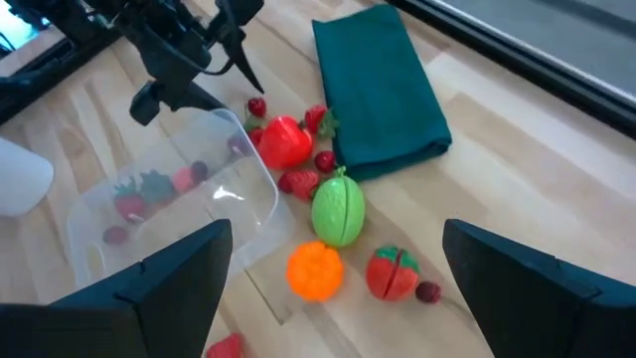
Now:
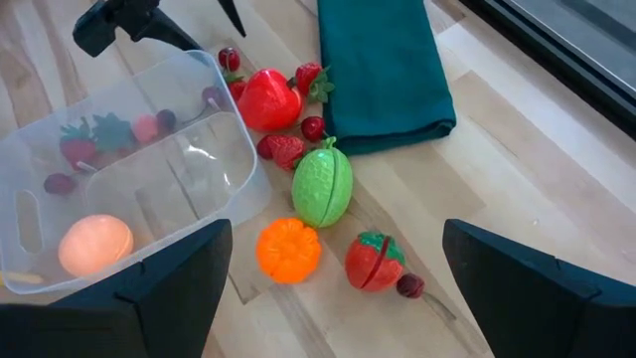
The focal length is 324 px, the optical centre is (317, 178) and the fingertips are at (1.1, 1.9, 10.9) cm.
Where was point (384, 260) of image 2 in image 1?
[399, 270]
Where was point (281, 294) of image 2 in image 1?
[314, 313]
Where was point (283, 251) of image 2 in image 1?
[310, 272]
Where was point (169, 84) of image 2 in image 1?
[199, 139]
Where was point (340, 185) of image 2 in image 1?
[353, 207]
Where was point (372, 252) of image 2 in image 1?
[387, 263]
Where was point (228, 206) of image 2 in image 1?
[256, 238]
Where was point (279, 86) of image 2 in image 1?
[291, 129]
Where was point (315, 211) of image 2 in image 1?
[334, 233]
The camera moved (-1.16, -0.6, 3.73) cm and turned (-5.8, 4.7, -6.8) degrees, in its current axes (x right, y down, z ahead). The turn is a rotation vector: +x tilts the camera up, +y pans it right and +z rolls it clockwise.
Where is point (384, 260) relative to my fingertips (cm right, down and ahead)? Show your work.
Same point in image 1: (399, 270)
Lens distortion: small
With the camera's turn undone = (399, 270) rotated by (5.8, -4.7, 6.8) degrees = (361, 241)
Parallax in x = 361 - 384 = -23 px
Pixels from centre = 361 - 317 = 44 px
Depth = (focal length * move right - pixels from centre * move ahead) / parallax = (324 * (-1.16) - 44 * 3.73) / (-23) = (-375.84 - 164.12) / (-23) = -539.96 / (-23) = 23.5 cm
Right of the camera = (x - centre x) * depth / focal length = (384 - 317) * 23.5 / 324 = 4.9 cm
Down from the camera = (y - centre y) * depth / focal length = (260 - 178) * 23.5 / 324 = 5.9 cm
From the fingertips = (right, down, depth) - fingertips = (4.9, 5.9, 23.5) - (1.1, 1.9, 10.9) = (3.8, 4.0, 12.6) cm
Is that point where the fingertips would close? no
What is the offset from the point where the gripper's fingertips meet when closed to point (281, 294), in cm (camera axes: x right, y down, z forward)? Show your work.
Same point in image 1: (314, 313)
Lens distortion: small
With the camera's turn undone = (314, 313) rotated by (5.8, -4.7, 6.8) degrees = (274, 274)
Parallax in y = 274 - 294 = -20 px
Pixels from centre = 274 - 178 = 96 px
Depth = (focal length * move down - pixels from centre * move ahead) / parallax = (324 * (-0.6) - 96 * 3.73) / (-20) = (-194.4 - 358.08) / (-20) = -552.48 / (-20) = 27.6 cm
Right of the camera = (x - centre x) * depth / focal length = (281 - 317) * 27.6 / 324 = -3.1 cm
Down from the camera = (y - centre y) * depth / focal length = (294 - 178) * 27.6 / 324 = 9.9 cm
From the fingertips = (right, down, depth) - fingertips = (-3.1, 9.9, 27.6) - (1.1, 1.9, 10.9) = (-4.2, 8.0, 16.7) cm
Is that point where the fingertips would close? no
